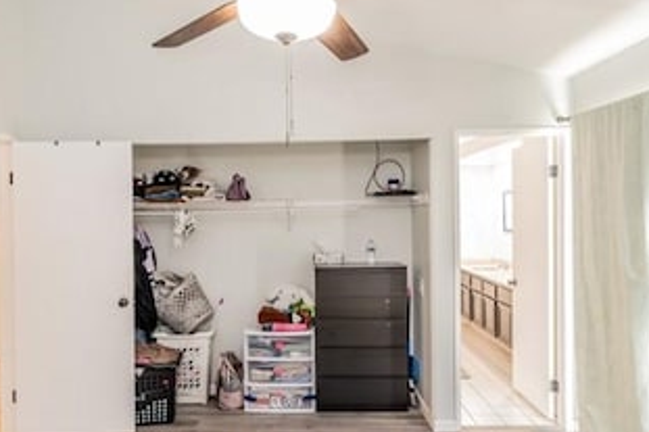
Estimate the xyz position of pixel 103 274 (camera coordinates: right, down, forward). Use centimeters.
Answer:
(-156, 40, 359)

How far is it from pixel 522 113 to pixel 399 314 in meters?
1.69

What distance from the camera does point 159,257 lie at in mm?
4290

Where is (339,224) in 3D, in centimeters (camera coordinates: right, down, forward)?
(10, 6, 439)

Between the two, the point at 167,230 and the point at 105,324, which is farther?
the point at 167,230

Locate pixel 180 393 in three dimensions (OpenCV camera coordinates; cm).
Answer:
(-116, 140, 413)

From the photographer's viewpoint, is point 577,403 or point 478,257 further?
point 478,257

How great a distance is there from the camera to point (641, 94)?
2812mm

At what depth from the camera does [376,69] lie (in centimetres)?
380

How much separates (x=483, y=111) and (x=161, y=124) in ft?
7.53

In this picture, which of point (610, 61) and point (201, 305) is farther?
point (201, 305)

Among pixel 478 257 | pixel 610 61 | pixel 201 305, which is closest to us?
pixel 610 61

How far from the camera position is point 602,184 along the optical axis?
10.6 feet

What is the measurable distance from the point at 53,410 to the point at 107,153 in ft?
5.96

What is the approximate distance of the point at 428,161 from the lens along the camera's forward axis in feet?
12.5

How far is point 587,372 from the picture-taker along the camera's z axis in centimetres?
348

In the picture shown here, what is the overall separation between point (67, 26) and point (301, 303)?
2678 millimetres

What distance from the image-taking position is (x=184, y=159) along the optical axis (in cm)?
429

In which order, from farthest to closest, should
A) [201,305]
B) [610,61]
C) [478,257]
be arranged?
[478,257], [201,305], [610,61]

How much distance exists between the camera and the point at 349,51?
91.2 inches

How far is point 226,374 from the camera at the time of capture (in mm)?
4093

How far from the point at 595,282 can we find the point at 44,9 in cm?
410

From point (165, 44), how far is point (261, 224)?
2.12 metres
